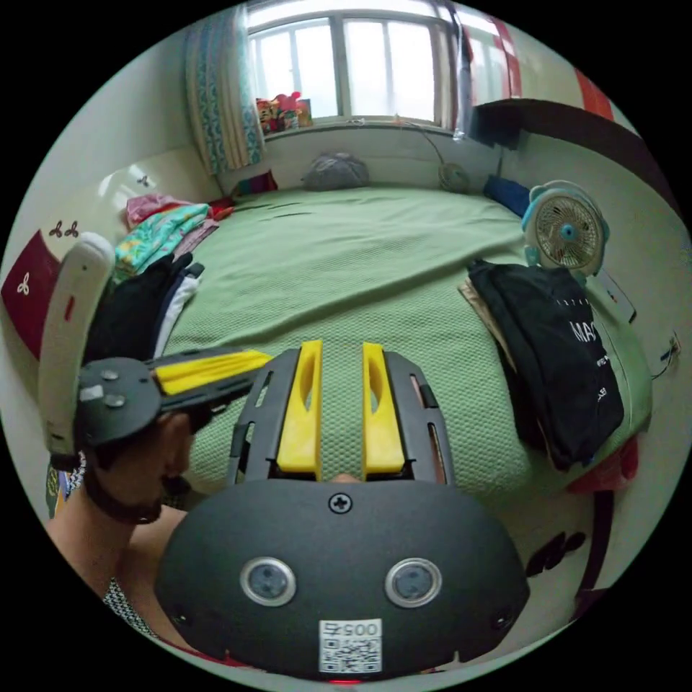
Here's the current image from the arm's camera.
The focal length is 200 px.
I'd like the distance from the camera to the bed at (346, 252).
44.3 cm
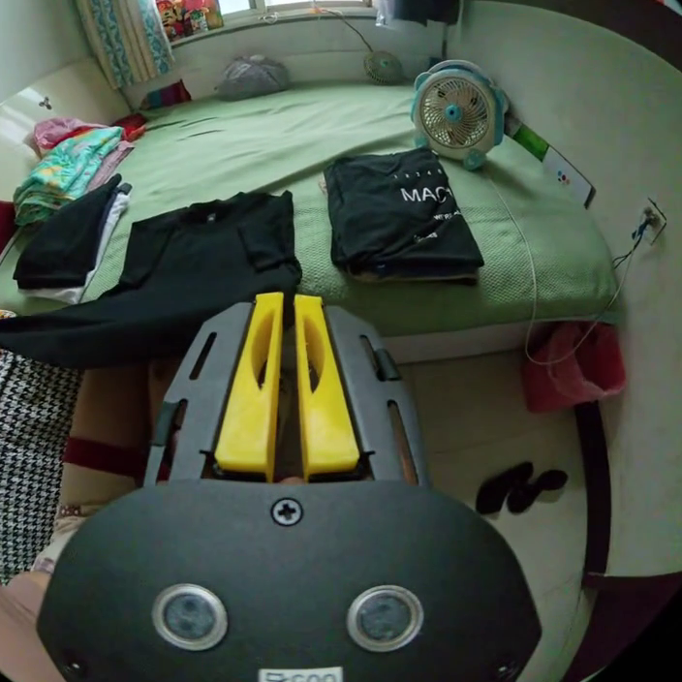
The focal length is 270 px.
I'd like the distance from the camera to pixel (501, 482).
75.2 cm
